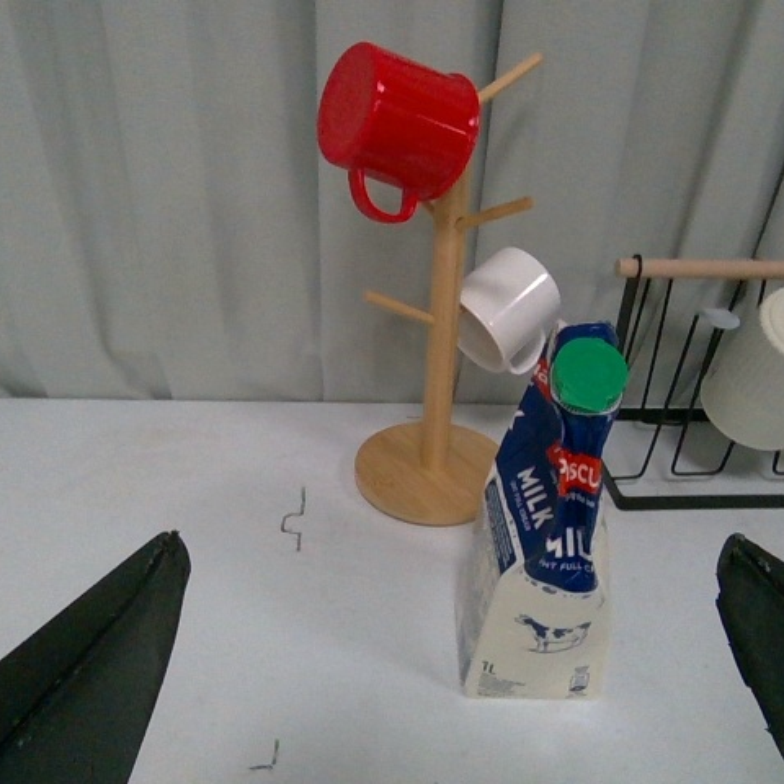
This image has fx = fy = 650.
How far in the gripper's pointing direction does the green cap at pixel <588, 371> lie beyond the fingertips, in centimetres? 16.2 cm.
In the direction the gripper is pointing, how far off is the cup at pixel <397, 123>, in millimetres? 298 mm.
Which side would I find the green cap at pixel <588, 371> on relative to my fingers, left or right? Right.
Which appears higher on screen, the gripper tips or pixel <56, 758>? The gripper tips.
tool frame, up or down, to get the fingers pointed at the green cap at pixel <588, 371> Down.
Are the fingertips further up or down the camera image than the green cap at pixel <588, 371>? Down.
